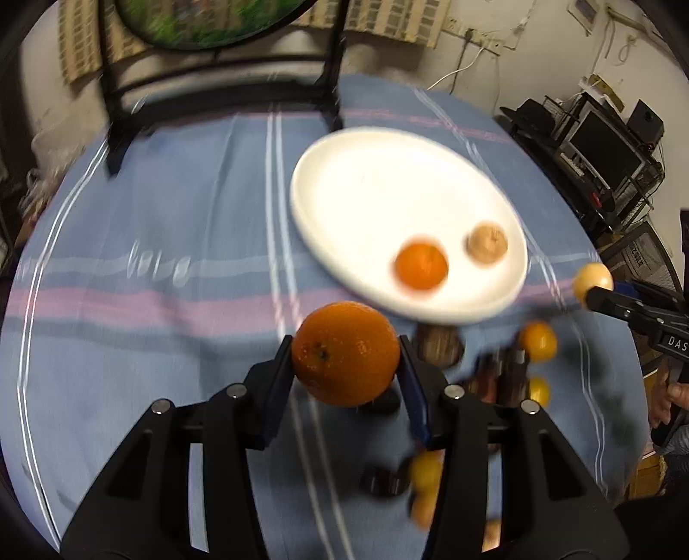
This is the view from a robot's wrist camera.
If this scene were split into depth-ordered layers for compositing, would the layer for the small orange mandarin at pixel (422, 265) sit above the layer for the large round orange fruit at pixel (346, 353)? no
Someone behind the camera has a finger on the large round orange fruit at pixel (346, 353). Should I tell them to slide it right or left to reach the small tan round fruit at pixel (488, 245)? right
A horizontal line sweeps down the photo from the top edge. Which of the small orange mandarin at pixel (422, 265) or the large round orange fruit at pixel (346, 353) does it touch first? the small orange mandarin
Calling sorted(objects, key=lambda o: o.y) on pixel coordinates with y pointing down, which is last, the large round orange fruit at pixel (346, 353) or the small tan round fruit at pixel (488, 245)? the large round orange fruit
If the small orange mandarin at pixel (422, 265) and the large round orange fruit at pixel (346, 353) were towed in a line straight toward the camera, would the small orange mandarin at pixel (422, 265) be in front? no
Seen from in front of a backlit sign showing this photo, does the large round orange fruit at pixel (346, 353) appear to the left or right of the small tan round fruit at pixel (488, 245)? left
